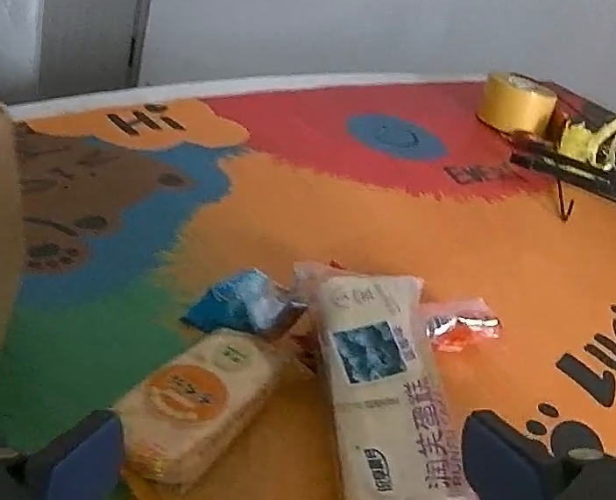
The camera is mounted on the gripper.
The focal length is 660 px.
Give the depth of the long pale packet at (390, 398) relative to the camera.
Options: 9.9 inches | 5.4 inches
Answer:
9.9 inches
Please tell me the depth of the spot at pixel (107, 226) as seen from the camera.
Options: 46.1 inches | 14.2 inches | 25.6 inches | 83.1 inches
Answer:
14.2 inches
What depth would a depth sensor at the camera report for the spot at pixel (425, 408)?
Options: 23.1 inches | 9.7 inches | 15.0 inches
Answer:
9.7 inches
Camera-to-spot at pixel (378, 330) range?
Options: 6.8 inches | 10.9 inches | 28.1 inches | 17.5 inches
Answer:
10.9 inches
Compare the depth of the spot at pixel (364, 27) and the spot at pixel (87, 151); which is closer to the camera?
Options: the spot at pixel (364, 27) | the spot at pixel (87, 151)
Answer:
the spot at pixel (87, 151)
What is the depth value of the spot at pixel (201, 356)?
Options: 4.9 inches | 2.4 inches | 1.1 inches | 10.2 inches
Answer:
10.2 inches
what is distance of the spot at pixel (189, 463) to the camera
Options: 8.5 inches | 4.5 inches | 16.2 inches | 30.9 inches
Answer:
8.5 inches
